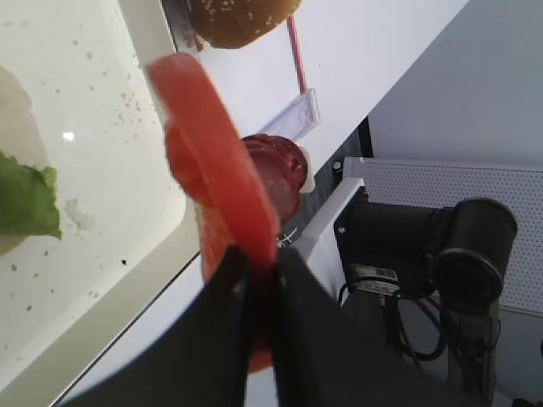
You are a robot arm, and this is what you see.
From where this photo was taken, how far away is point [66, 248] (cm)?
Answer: Roughly 25.5 cm.
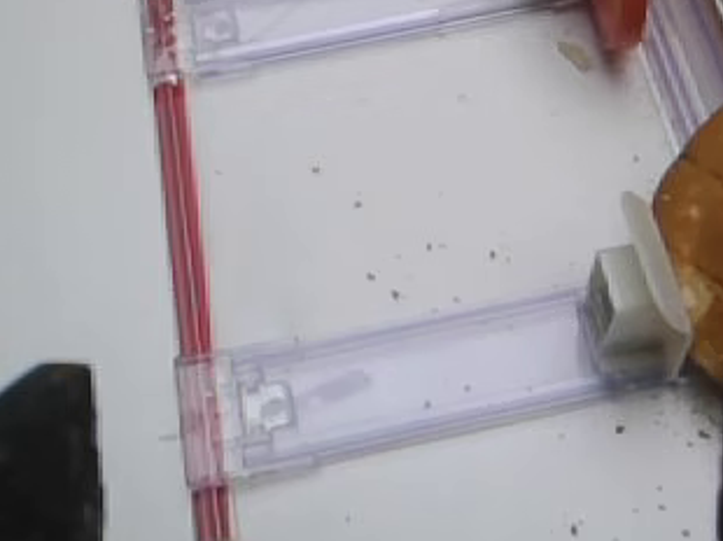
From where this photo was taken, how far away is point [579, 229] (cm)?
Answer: Roughly 35.6 cm.
